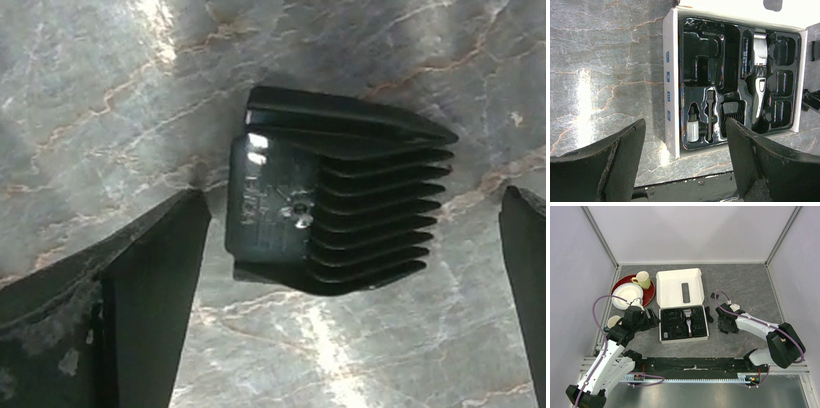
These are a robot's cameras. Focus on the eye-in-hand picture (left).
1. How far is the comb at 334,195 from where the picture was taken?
14.0 centimeters
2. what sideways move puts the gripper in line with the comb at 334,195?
left 0.4 centimeters
